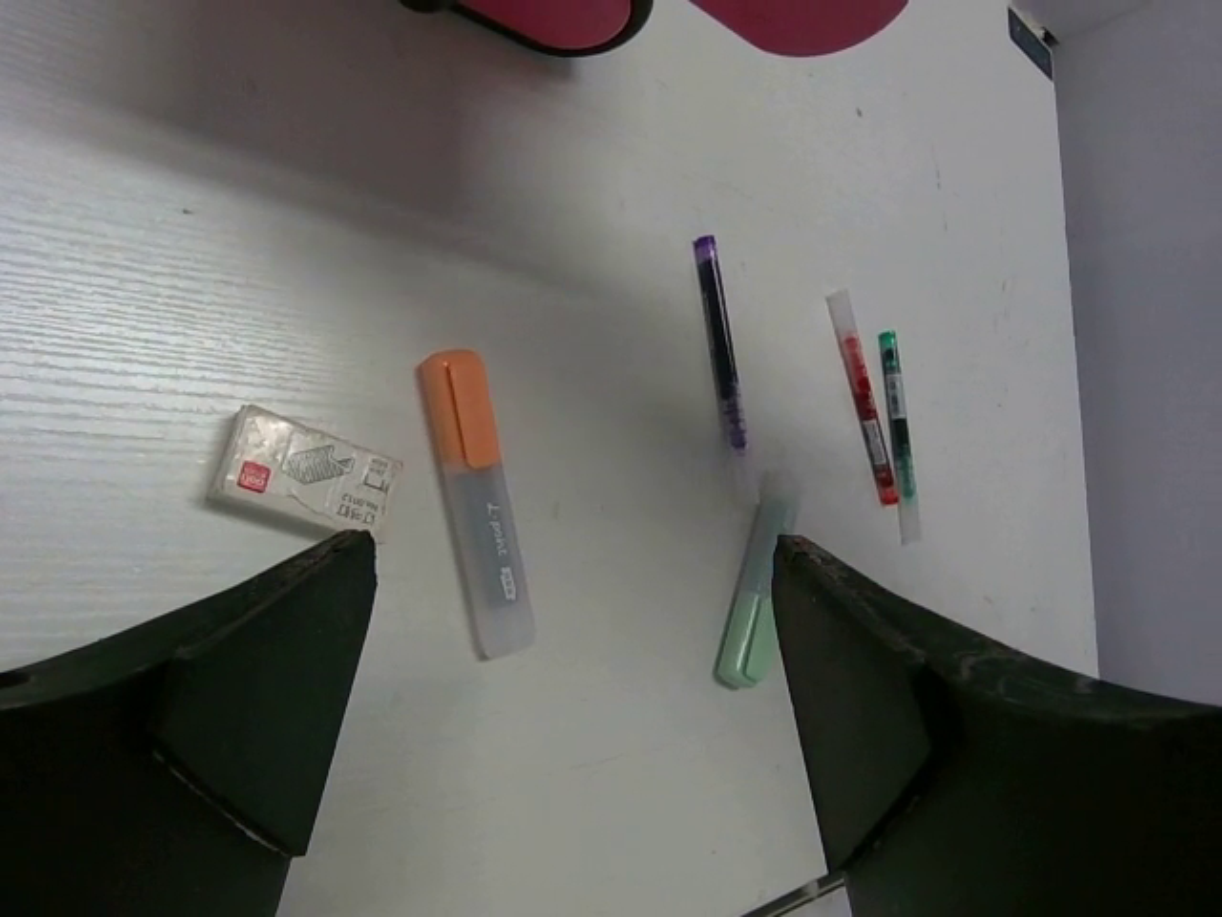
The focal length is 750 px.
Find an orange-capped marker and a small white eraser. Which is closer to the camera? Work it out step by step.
Orange-capped marker: pixel (451, 373), depth ≈ 27.8 cm
Small white eraser: pixel (281, 467), depth ≈ 23.5 cm
Compare the depths: 23.5 < 27.8
Closer: small white eraser
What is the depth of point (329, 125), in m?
0.270
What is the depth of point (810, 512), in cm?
43.7
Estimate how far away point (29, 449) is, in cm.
20.8
